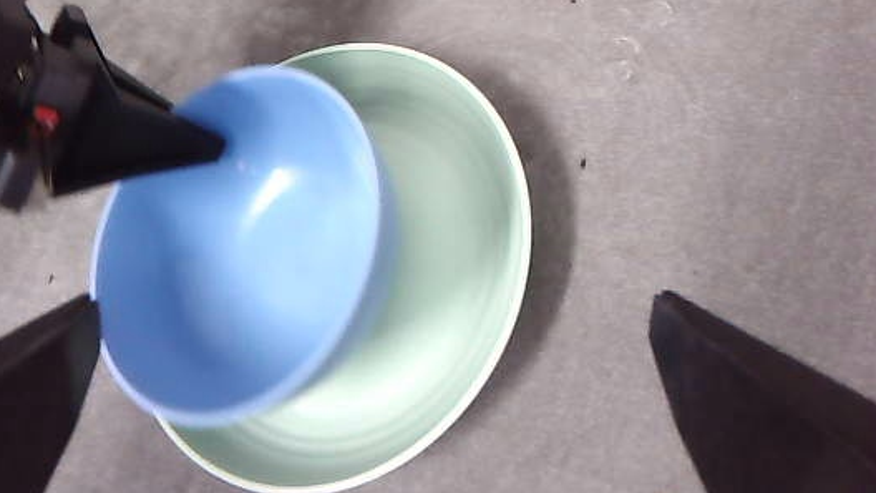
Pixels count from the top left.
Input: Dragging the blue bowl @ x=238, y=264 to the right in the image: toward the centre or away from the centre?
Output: toward the centre
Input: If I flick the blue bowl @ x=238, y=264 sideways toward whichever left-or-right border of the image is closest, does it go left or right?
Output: left
